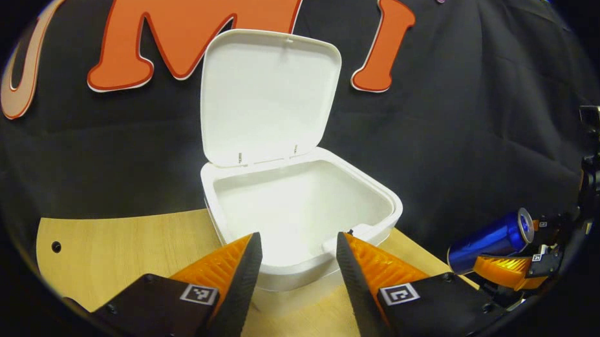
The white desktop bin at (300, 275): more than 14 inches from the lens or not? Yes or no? no
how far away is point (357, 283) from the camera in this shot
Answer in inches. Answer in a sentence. Its depth is about 3.6 inches.
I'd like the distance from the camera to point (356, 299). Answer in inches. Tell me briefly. Close to 3.3 inches.
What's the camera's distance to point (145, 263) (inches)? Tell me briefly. Roughly 12.3 inches from the viewpoint.
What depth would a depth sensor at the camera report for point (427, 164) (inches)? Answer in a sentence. That's 19.9 inches.
